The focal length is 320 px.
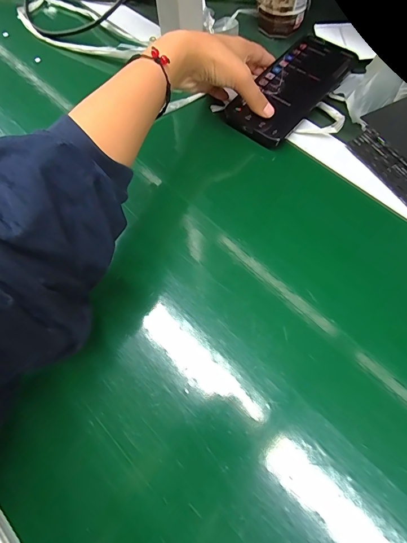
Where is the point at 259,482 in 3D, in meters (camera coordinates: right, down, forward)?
(0.039, 0.149, 0.226)

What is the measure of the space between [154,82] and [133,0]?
0.311 meters

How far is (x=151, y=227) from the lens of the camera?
1.348ft

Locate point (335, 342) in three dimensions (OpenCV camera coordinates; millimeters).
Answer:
(108, 58, 262)

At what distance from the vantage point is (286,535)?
8.43 inches

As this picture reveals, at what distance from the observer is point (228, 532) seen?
21.7cm

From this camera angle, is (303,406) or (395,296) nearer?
(303,406)

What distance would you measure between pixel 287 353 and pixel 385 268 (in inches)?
9.97

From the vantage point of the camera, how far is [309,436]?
0.237 meters

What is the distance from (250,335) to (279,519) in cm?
12.6

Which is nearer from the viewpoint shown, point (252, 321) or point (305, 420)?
point (305, 420)

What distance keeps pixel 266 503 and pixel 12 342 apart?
196 millimetres

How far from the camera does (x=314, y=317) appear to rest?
272 millimetres

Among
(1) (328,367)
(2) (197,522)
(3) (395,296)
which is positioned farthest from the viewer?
(3) (395,296)

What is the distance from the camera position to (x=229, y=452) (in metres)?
0.235

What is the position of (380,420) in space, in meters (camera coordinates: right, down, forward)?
(0.132, 0.111, 0.239)

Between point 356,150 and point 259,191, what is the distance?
16.3 centimetres

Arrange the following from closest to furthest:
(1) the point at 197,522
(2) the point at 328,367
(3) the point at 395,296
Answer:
(1) the point at 197,522 → (2) the point at 328,367 → (3) the point at 395,296

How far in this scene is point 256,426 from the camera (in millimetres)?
240

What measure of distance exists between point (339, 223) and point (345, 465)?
0.326 metres

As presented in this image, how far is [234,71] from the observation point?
29.6 centimetres

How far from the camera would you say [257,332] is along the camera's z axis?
26.9 cm
